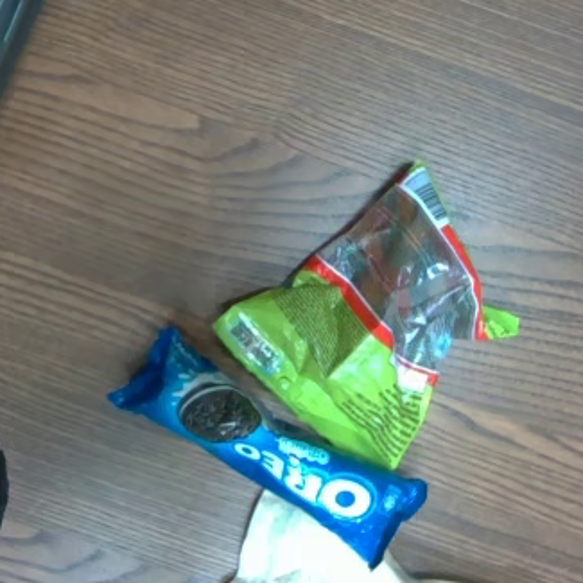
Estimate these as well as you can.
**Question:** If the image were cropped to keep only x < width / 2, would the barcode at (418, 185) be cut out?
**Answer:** yes

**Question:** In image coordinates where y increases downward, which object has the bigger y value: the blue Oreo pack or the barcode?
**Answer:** the blue Oreo pack

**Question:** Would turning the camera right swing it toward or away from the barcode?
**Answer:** toward

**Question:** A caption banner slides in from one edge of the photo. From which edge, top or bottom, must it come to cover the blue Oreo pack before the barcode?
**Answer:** bottom

